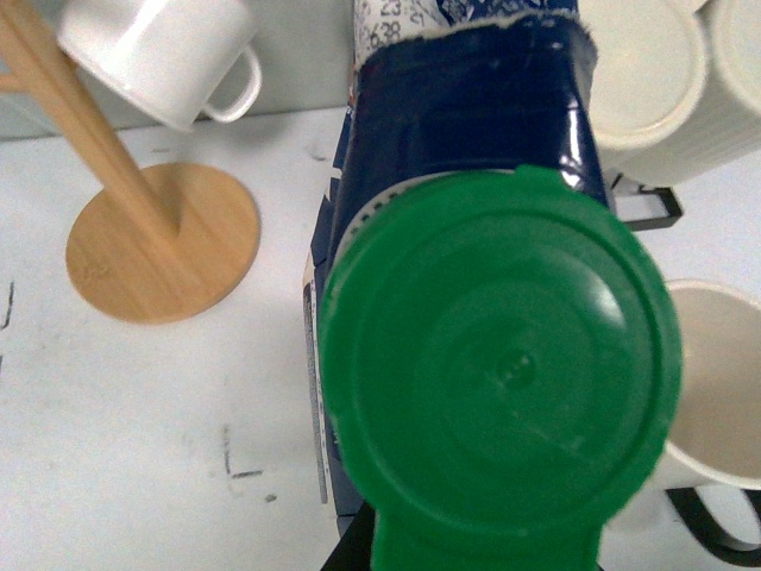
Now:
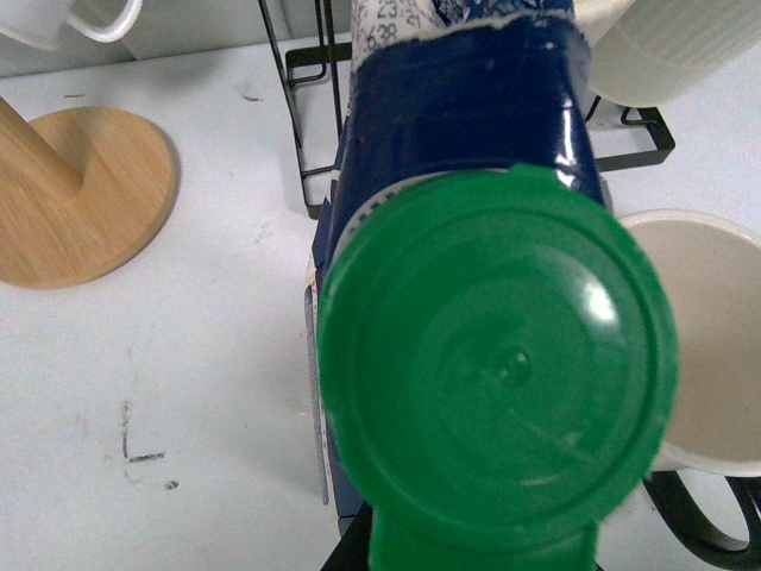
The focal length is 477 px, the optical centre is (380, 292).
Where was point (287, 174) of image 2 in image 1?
hidden
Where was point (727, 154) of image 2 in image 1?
[725, 220]
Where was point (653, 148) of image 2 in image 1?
[664, 214]
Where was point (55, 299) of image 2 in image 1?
[156, 333]
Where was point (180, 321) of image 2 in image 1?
[268, 355]
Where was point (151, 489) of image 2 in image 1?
[253, 501]
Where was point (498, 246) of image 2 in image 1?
on the gripper
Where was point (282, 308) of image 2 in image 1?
hidden
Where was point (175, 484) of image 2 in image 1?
[273, 498]
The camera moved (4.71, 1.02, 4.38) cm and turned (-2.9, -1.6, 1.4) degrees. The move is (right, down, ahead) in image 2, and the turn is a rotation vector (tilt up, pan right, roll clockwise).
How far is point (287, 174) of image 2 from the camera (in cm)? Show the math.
In image 1: hidden, so can't triangulate
Estimated depth ≈ 29.4 cm
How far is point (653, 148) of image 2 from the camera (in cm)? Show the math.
In image 1: (664, 214)
Lens distortion: small
Without the rotation = (664, 214) rotated by (2.9, 1.6, -1.4) degrees = (683, 180)
Disparity in y = 180 − 148 = 32 px
Pixels from centre = 180 − 292 = -112 px
Depth = (focal length × move down − pixels from centre × move ahead) / disparity = (477 × 1.02 − (-112) × 4.38) / 32 = (486.54 − (-490.56)) / 32 = 977.1 / 32 = 30.5 cm
